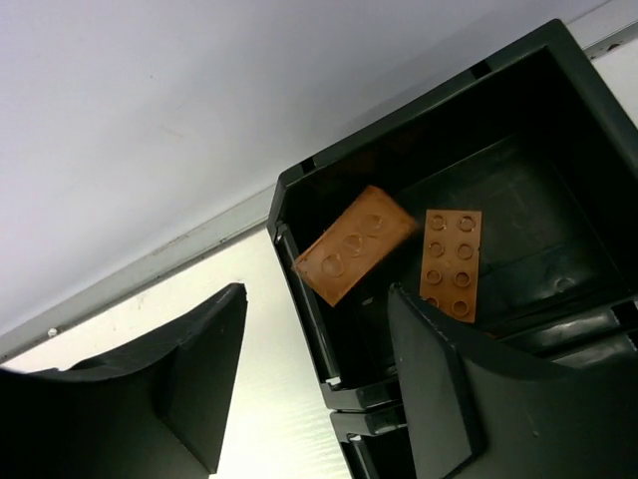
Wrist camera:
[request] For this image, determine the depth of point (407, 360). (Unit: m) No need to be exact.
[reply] 0.12
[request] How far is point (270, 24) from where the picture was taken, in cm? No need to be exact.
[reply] 17
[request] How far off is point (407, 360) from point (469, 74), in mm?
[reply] 126
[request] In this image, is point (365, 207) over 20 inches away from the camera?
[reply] no
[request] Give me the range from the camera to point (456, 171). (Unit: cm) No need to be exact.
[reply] 24
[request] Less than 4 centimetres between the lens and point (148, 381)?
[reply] no
